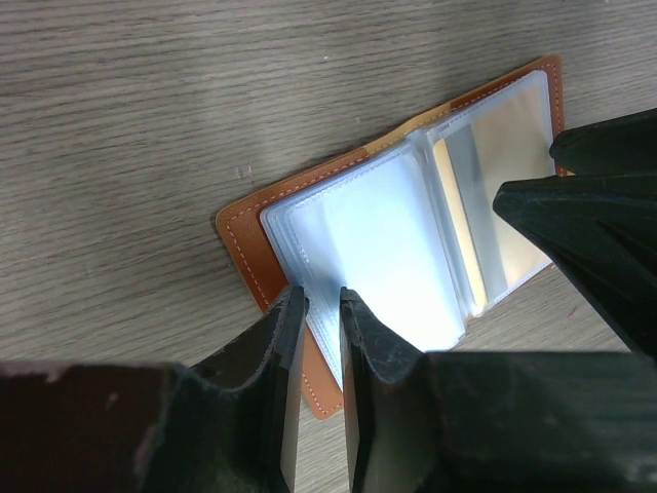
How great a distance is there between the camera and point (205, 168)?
128 millimetres

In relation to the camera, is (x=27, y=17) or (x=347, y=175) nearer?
(x=27, y=17)

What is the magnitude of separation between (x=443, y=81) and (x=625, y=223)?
0.081 metres

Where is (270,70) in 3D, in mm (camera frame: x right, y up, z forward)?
(-19, 56, 127)

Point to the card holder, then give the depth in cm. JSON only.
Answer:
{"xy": [359, 220], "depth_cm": 14.9}

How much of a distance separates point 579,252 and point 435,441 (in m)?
0.126

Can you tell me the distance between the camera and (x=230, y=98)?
125mm

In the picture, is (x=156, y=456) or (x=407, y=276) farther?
(x=407, y=276)

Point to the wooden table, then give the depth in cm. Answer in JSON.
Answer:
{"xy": [154, 103], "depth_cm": 11.6}

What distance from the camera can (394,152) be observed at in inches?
5.78

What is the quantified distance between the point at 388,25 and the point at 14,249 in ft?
0.448

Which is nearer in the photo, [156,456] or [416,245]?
[156,456]

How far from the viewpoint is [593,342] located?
0.263 meters

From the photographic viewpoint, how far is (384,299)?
164 mm

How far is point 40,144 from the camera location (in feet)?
0.354

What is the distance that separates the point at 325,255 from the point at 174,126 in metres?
0.066

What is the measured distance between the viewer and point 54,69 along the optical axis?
0.342 feet

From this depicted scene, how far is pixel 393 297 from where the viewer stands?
6.53 inches

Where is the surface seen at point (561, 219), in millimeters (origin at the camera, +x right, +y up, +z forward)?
(77, 10, 132)
